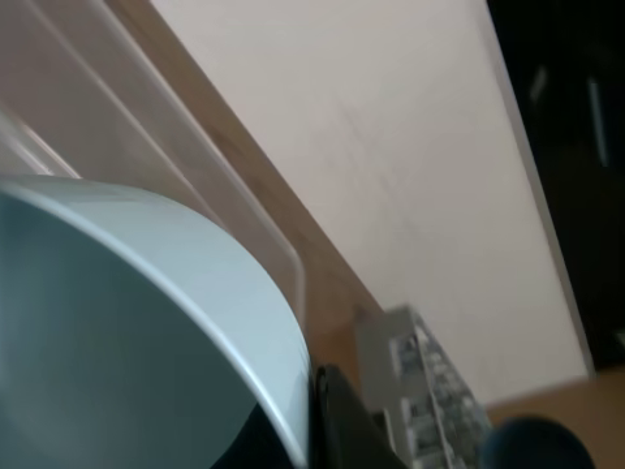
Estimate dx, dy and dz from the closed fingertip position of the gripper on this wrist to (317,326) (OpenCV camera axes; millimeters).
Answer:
(7, 89, 474)

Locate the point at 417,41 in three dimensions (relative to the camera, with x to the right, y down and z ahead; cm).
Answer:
(14.2, -26.2, 57.1)

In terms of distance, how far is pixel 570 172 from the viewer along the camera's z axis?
79.3 centimetres

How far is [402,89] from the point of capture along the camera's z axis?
2.001 ft

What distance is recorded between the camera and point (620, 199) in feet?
2.789

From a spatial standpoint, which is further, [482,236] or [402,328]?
[482,236]

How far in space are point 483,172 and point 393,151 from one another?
16.3cm

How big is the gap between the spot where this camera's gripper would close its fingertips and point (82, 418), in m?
0.080

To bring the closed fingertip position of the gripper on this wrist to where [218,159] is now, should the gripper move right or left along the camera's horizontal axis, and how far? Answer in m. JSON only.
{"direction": "left", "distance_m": 0.064}

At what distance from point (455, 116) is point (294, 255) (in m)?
0.426

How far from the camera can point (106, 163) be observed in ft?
0.969

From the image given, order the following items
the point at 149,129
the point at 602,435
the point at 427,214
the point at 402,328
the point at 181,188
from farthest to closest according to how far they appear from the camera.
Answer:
the point at 602,435 → the point at 427,214 → the point at 402,328 → the point at 181,188 → the point at 149,129

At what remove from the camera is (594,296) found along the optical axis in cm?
102.0

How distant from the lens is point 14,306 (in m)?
0.121

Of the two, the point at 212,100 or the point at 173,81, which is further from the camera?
the point at 212,100

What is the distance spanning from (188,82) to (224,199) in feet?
0.965

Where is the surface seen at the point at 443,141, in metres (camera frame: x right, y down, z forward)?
(0.206, -0.147, 0.666)

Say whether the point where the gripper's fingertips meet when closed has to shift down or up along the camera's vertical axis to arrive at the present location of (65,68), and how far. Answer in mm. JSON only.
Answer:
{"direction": "up", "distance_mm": 135}

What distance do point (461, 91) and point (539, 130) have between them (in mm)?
212

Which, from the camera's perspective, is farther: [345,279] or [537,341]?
[537,341]

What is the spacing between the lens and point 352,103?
2.033ft

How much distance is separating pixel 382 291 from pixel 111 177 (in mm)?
657

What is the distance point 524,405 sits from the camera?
115.5 centimetres

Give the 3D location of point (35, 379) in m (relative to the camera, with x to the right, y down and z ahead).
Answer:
(-0.083, 0.044, 0.125)

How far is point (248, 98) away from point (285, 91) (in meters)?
0.055

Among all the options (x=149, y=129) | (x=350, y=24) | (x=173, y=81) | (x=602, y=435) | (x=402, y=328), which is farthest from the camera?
(x=602, y=435)

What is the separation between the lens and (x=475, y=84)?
2.007 feet
